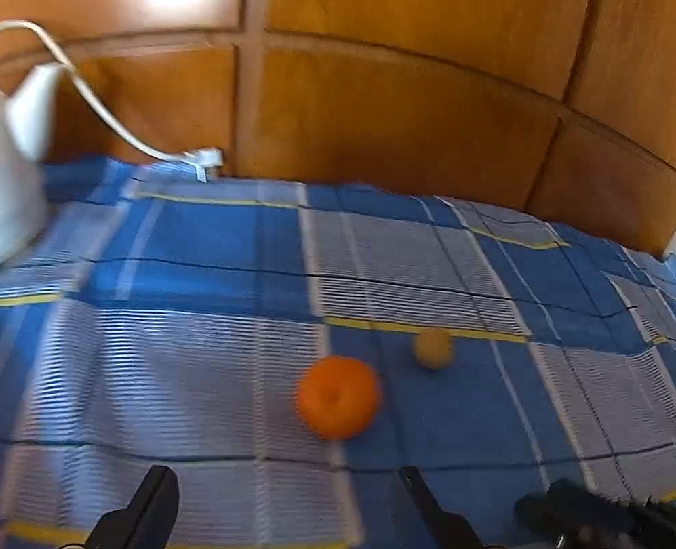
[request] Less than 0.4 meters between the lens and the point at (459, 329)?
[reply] yep
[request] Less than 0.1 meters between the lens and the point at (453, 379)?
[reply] nope
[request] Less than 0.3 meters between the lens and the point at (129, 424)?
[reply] yep
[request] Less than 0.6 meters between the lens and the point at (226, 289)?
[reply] yep
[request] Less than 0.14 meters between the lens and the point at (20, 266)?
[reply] nope
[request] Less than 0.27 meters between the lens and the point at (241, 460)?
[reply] yep
